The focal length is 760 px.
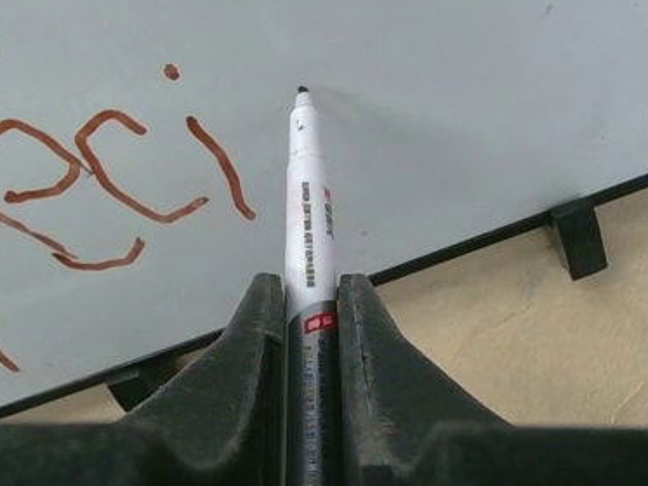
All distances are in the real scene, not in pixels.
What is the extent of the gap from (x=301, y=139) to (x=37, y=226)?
0.094 meters

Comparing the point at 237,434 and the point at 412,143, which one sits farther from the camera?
the point at 412,143

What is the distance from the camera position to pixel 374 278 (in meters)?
0.255

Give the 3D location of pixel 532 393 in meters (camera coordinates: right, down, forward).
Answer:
(0.073, 0.053, 0.266)

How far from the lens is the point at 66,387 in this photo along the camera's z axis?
27.2 centimetres

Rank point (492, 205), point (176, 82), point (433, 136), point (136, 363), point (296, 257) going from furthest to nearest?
point (136, 363) → point (492, 205) → point (433, 136) → point (176, 82) → point (296, 257)

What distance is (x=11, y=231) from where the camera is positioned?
0.224m

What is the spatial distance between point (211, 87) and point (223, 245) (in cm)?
5.7

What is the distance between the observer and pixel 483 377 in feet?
0.885

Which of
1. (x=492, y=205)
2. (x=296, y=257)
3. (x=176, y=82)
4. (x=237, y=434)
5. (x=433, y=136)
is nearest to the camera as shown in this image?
(x=237, y=434)

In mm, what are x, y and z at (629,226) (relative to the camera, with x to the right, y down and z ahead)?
(110, -6, 270)

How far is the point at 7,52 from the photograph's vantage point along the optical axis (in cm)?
18.6

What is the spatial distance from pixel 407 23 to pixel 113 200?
98mm

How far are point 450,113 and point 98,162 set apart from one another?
10.1cm

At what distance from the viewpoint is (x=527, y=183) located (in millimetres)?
235

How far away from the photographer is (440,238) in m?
0.246

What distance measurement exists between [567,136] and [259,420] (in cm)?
17.3

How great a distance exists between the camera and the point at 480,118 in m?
0.217

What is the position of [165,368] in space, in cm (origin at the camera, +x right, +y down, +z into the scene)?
(-5.7, 4.5, 27.5)

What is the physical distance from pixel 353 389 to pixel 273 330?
0.025 meters

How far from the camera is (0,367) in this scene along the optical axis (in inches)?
10.28

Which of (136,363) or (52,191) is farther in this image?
(136,363)

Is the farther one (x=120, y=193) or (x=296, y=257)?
(x=120, y=193)
